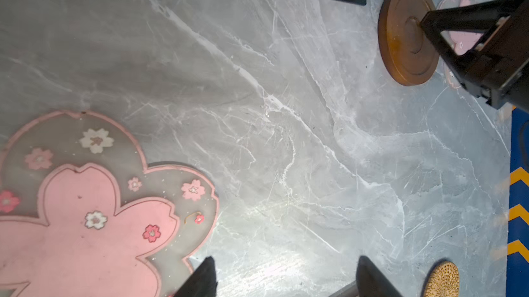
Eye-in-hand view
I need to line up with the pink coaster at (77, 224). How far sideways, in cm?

Left 12 cm

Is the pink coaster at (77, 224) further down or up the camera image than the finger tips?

Up

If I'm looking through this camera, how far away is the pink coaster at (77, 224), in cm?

Roughly 13 cm

